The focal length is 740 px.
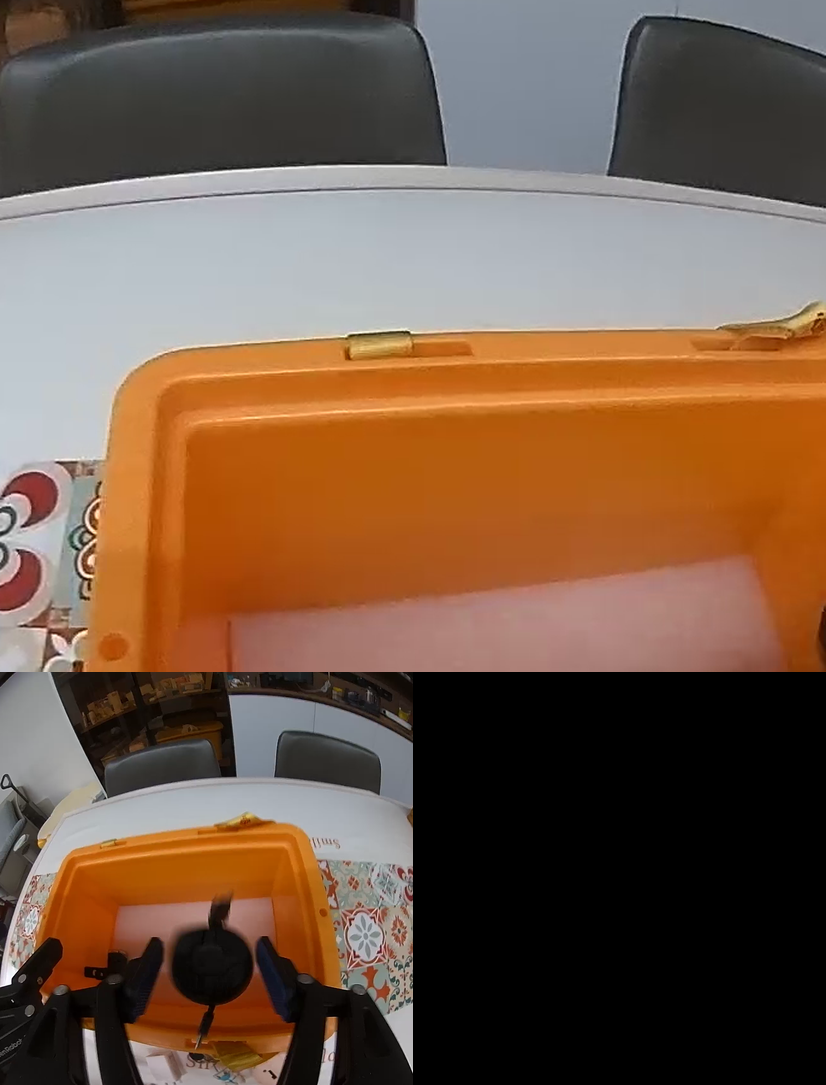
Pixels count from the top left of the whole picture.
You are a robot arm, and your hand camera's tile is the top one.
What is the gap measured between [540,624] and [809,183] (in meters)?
0.598

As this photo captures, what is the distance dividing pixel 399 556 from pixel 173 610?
0.122 meters

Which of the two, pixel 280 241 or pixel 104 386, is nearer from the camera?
pixel 104 386

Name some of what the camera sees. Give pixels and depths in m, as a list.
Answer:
- orange bin (146, 511): 0.173 m

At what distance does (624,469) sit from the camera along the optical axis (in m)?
0.262

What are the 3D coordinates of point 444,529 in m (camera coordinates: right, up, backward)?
(0.013, -0.071, -0.268)

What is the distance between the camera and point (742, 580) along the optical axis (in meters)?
0.323

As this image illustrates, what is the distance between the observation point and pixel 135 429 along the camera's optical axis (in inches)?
7.57

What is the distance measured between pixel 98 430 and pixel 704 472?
304mm

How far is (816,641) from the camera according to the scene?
27.7cm

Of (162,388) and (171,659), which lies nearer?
(171,659)

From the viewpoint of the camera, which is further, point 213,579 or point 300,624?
point 300,624

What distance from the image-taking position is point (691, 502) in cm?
28.7

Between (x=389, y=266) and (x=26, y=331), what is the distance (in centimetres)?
24.6

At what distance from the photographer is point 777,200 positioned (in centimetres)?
66.2

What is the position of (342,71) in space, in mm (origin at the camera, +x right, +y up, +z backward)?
(-48, 218, -581)

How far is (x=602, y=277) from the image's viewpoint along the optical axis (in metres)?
0.519

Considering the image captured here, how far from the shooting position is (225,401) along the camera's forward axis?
21.5cm
